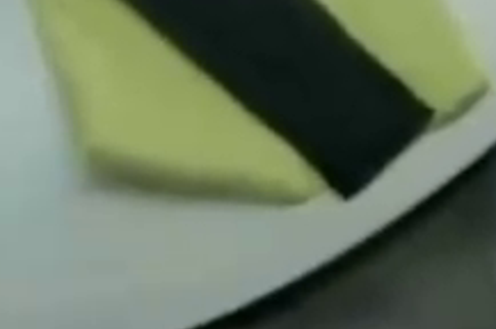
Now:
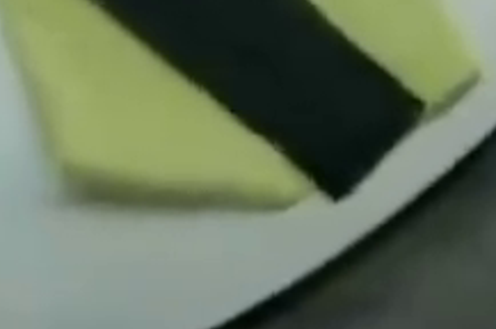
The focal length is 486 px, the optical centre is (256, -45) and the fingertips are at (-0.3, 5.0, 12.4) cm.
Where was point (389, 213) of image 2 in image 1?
[396, 214]
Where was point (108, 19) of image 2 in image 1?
[138, 19]
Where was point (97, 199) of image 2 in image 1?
[121, 185]
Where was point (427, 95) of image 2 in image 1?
[437, 104]
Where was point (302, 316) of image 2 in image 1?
[308, 311]
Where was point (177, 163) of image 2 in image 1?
[196, 157]
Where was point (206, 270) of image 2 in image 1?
[219, 260]
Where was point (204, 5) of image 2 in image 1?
[229, 11]
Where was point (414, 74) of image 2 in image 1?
[426, 84]
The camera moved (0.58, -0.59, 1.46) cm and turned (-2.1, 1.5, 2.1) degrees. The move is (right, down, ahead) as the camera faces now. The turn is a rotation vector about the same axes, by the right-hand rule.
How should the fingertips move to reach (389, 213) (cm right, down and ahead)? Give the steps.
Same point in image 1: (396, 214)
Lens distortion: noticeable, but triangulation still works here
With the camera's turn undone = (396, 214) rotated by (2.1, -1.5, -2.1) degrees = (389, 185)
Disparity in y = 185 − 213 = -28 px
Pixels from centre = 185 − (-45) = 230 px
Depth = (focal length × move down − pixels from centre × move ahead) / disparity = (486 × (-0.59) − 230 × 1.46) / (-28) = (-286.74 − 335.8) / (-28) = -622.54 / (-28) = 22.2 cm
Right of the camera ≈ 7.0 cm
Down from the camera ≈ 13.5 cm
Offset = (right, down, depth) − fingertips = (7.0, 13.5, 22.2) − (-0.3, 5.0, 12.4) = (7.3, 8.5, 9.8) cm
Would closing now pinch that exact spot? no
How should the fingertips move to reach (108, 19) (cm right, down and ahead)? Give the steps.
Same point in image 1: (138, 19)
Lens distortion: too large to triangulate
Estimated depth ≈ 24.9 cm
Right of the camera ≈ -7.9 cm
Down from the camera ≈ 3.4 cm
Offset = (right, down, depth) − fingertips = (-7.9, 3.4, 24.9) − (-0.3, 5.0, 12.4) = (-7.6, -1.6, 12.5) cm
Would closing now pinch that exact spot? no
